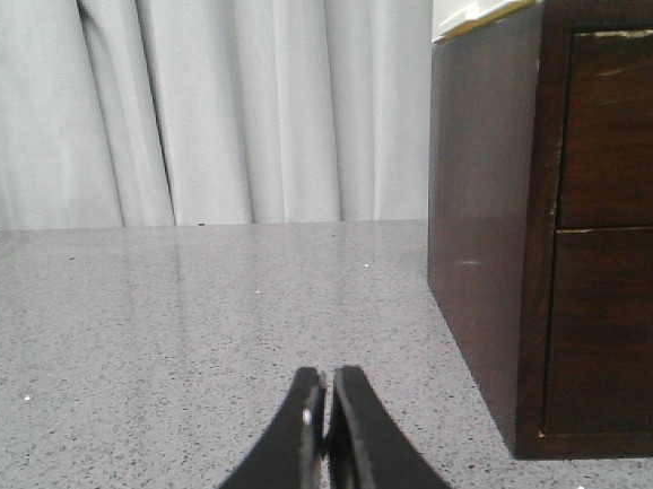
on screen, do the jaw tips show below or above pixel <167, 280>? The jaw tips appear below pixel <167, 280> in the shot.
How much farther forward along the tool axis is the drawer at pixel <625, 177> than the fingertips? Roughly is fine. For the fingertips to be even with the drawer at pixel <625, 177>, the arm must advance 127 mm.
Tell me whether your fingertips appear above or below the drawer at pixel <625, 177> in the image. The fingertips appear below the drawer at pixel <625, 177> in the image.
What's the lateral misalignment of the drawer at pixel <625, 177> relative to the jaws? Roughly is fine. Measured left/right from the fingertips, the drawer at pixel <625, 177> sits 124 mm right.
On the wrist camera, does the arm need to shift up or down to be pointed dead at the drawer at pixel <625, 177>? For the jaws to point directly at the drawer at pixel <625, 177>, the camera frame direction is up.
